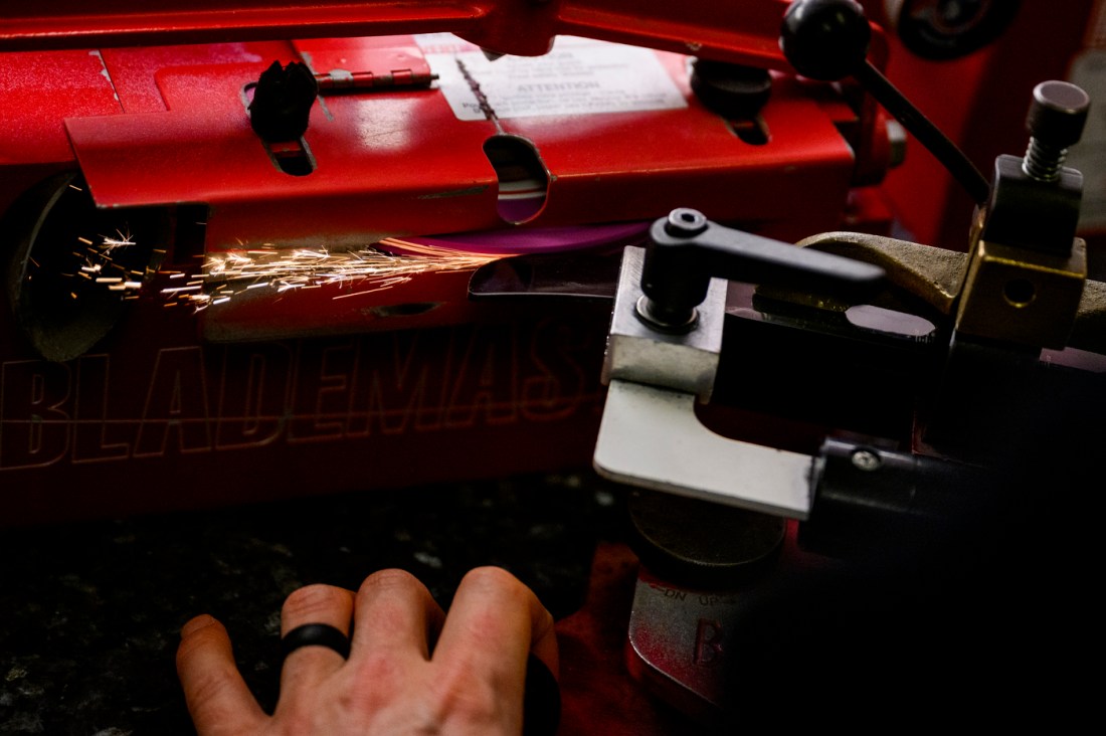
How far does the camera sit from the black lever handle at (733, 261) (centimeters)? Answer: 52
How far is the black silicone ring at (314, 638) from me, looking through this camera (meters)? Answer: 0.58
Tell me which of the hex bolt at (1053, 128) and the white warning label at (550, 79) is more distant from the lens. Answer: white warning label
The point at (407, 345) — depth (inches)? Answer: 26
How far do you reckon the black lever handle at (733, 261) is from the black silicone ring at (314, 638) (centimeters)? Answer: 19
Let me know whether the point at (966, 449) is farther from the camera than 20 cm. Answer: Yes.
